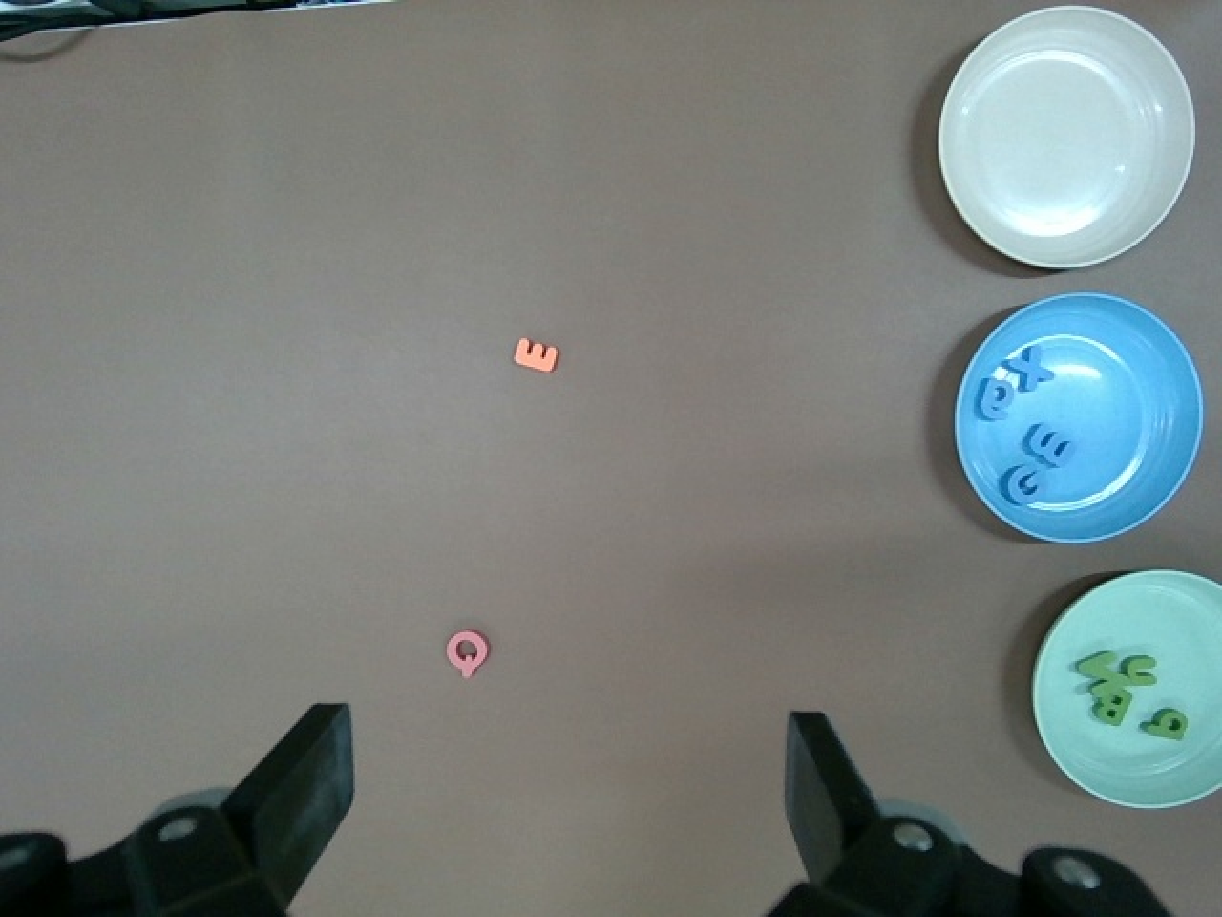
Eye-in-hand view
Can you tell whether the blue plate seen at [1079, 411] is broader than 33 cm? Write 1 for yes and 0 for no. 0
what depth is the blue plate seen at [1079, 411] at roughly 60.0 cm
